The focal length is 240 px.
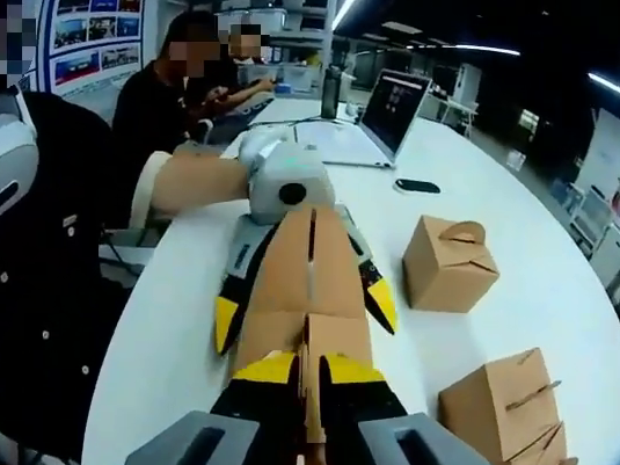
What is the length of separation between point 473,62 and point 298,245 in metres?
5.899

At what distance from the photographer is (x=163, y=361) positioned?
20.1cm

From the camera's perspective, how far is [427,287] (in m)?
0.253

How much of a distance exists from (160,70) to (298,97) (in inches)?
50.61

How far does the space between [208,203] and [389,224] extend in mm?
304

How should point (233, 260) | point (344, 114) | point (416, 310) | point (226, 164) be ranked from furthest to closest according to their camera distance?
point (344, 114) > point (226, 164) > point (416, 310) > point (233, 260)

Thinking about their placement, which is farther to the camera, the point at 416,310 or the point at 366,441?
the point at 416,310

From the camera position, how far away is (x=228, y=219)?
1.278 feet

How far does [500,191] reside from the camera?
2.048ft

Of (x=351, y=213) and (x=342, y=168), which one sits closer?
(x=351, y=213)

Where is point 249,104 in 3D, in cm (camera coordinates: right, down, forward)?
(-34.4, -73.6, 124.3)

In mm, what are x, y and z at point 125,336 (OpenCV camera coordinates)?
(-219, 122, 210)

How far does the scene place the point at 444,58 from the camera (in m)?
3.739

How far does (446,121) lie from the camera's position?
4213 millimetres

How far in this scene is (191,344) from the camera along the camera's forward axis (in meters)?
0.223

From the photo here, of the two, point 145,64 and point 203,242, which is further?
point 145,64

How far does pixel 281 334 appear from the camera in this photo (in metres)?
0.134

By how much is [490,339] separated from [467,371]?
0.231ft

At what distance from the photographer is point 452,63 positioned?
3.678 m

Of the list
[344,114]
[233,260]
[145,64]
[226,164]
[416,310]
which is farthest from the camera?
[145,64]

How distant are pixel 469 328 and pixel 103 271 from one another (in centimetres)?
73.3

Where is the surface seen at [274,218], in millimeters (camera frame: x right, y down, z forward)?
(-33, -13, 221)

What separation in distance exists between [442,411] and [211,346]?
0.258m
